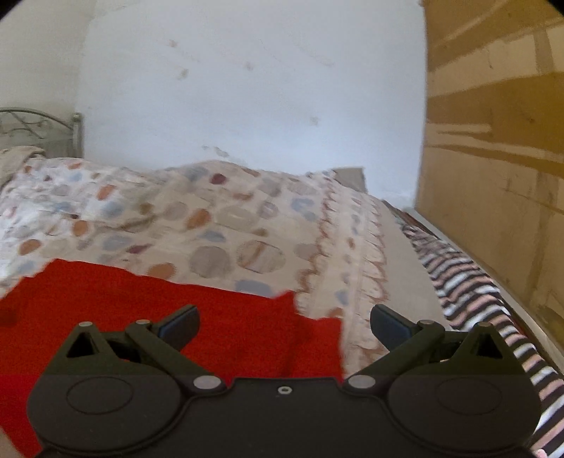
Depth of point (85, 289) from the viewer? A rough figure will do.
around 28 cm
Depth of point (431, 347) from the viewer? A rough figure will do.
around 7 cm
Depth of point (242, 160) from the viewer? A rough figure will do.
around 138 cm
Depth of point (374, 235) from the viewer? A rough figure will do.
around 51 cm
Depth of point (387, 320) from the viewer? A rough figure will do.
around 11 cm
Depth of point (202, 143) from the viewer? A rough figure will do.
around 137 cm
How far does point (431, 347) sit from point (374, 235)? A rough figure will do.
around 46 cm
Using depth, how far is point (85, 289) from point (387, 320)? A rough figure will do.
around 36 cm
